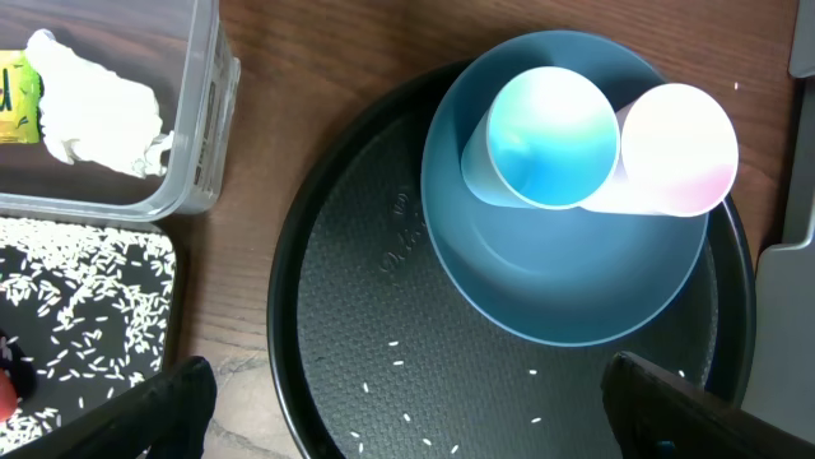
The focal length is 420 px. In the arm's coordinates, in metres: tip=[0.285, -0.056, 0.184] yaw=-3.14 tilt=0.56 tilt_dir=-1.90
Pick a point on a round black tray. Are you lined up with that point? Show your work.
Round black tray: pixel (363, 293)
Where the gripper would land: (353, 297)
Offset right in the picture ≈ 0.007 m
Offset up in the picture ≈ 0.003 m
Picture right, in the arm's axes = (cos(yaw), sin(yaw)) = (cos(-3.14), sin(-3.14)) = (-1.000, -0.002)
Picture up, in the arm's axes = (-sin(yaw), cos(yaw)) = (0.002, -1.000)
Move = offset right · picture right + offset up · picture up = 0.007 · (-1.000, -0.002) + 0.003 · (0.002, -1.000) = (-0.007, -0.003) m
Target = tip + move = (0.285, -0.056) + (-0.007, -0.003) = (0.278, -0.059) m
Distance to move = √((-0.007)² + (-0.003)²) = 0.008 m
Lined up (within 0.02 m)? 0.008 < 0.02, so yes
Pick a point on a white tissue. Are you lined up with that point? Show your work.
White tissue: pixel (99, 121)
Where the gripper would land: (353, 297)
Offset right in the picture ≈ -0.148 m
Offset up in the picture ≈ 0.103 m
Picture right, in the arm's axes = (cos(yaw), sin(yaw)) = (cos(-3.14), sin(-3.14)) = (-1.000, -0.002)
Picture up, in the arm's axes = (-sin(yaw), cos(yaw)) = (0.002, -1.000)
Move = offset right · picture right + offset up · picture up = -0.148 · (-1.000, -0.002) + 0.103 · (0.002, -1.000) = (0.148, -0.103) m
Target = tip + move = (0.285, -0.056) + (0.148, -0.103) = (0.433, -0.159) m
Distance to move = √(0.148² + (-0.103)²) = 0.180 m
Lined up (within 0.02 m)? 0.180 ≥ 0.02, so no
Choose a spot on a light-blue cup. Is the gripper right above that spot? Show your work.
Light-blue cup: pixel (541, 151)
Where the gripper would land: (353, 297)
Offset right in the picture ≈ 0.116 m
Offset up in the picture ≈ 0.098 m
Picture right, in the arm's axes = (cos(yaw), sin(yaw)) = (cos(-3.14), sin(-3.14)) = (-1.000, -0.002)
Picture up, in the arm's axes = (-sin(yaw), cos(yaw)) = (0.002, -1.000)
Move = offset right · picture right + offset up · picture up = 0.116 · (-1.000, -0.002) + 0.098 · (0.002, -1.000) = (-0.116, -0.098) m
Target = tip + move = (0.285, -0.056) + (-0.116, -0.098) = (0.169, -0.154) m
Distance to move = √((-0.116)² + (-0.098)²) = 0.152 m
Lined up (within 0.02 m)? 0.152 ≥ 0.02, so no
